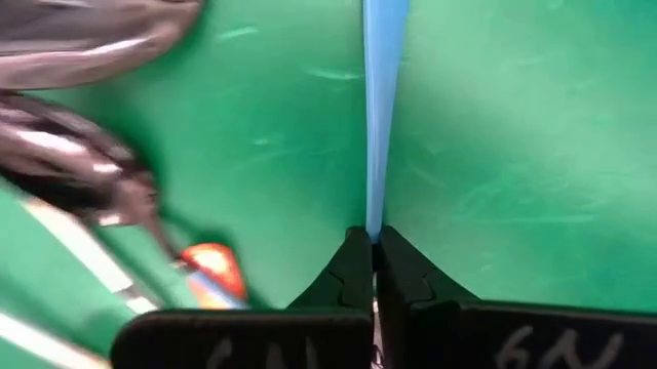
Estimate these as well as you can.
### Say the depth of the handle located at (382, 113).
4.0 inches

### I want to know how far the handle located at (382, 113) is from point (128, 77).
3.1 inches

### Which one is farther, camera-wise: point (380, 289) or point (280, 170)?
point (280, 170)

### Find the distance between point (272, 112) and the camera.
4.1 inches

### How far into the scene is point (392, 182), counting from the camera?
4.4 inches

### How far off is point (292, 100) from whoever took this picture?
4.1 inches

### Distance of point (128, 77) from camera < 8 inches? Reply YES or NO.
YES

